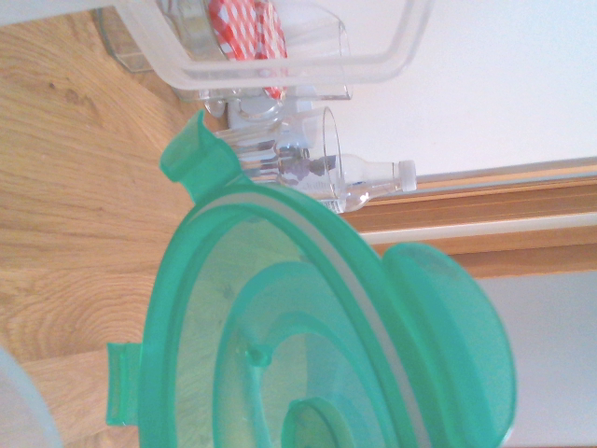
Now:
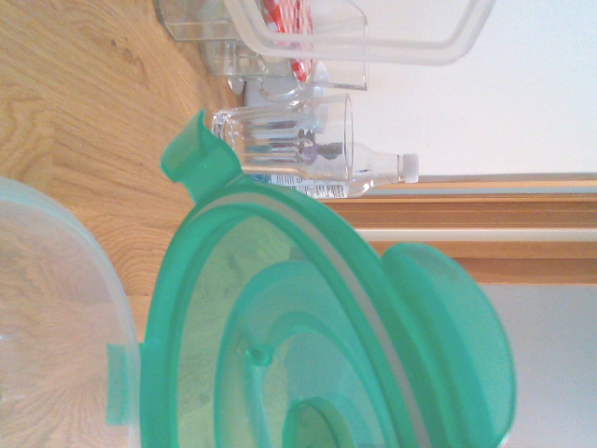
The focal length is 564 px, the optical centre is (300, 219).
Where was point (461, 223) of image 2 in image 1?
[485, 215]
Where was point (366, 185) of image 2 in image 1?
[362, 197]
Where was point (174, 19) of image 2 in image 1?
[129, 49]
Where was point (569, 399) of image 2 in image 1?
out of view
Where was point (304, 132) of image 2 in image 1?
[288, 149]
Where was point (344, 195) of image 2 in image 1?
[340, 210]
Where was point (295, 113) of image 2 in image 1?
[271, 133]
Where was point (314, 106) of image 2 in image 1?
[295, 123]
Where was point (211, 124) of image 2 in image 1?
hidden
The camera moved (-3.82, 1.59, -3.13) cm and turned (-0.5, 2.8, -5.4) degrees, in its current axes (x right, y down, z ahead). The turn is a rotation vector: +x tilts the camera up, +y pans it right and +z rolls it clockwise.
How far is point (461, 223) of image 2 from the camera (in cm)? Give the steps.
In image 1: (485, 215)
Lens distortion: small
Without the rotation = (485, 215) rotated by (0.5, -2.8, 5.4) degrees = (455, 226)
Parallax in x = 455 − 461 = -6 px, too small to triangulate
Depth by eye ≈ 251.1 cm
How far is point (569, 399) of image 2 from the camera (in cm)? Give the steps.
In image 1: out of view, so can't triangulate
Depth by eye ≈ 272.1 cm
